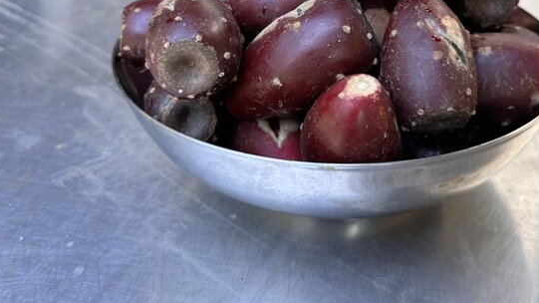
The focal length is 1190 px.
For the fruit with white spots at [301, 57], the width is 4 cm.
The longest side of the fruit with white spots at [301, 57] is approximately 8 cm.
